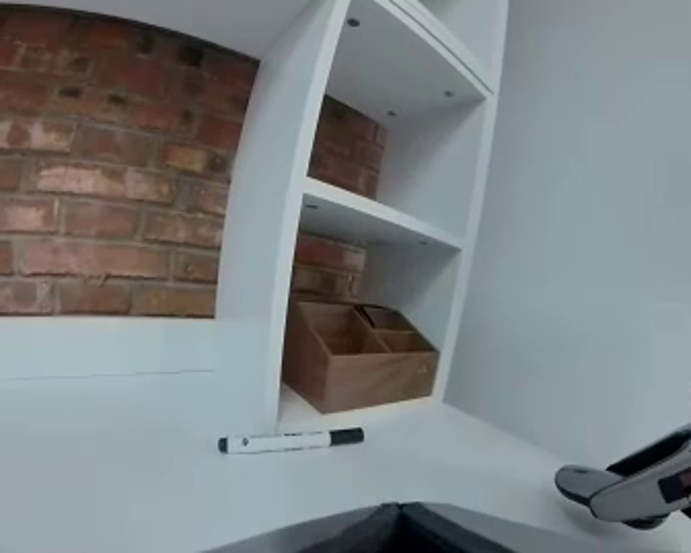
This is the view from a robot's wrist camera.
Query: Find the depth of the spot at pixel x=202, y=196. A rough figure will do. Tell me briefly.
Result: 52 cm, roughly.
Query: How far is the spot at pixel x=204, y=393 from the spot at pixel x=169, y=325? A rough figure will do. Tell me briefly.
Result: Best guess: 12 cm.
Query: From the camera's point of view, how much farther is the spot at pixel x=539, y=278 than the spot at pixel x=657, y=422? A rough figure will do. Tell me briefly.
Result: Around 27 cm deeper.
Query: how far is the spot at pixel x=212, y=163 from the spot at pixel x=657, y=422 in real life
A rough figure will do. Tell me briefly.
Result: Just about 96 cm.
Query: Please report the distance between the lens and the spot at pixel x=212, y=163. A rough figure will do. Answer in a sentence.
Result: I'd say 53 cm.
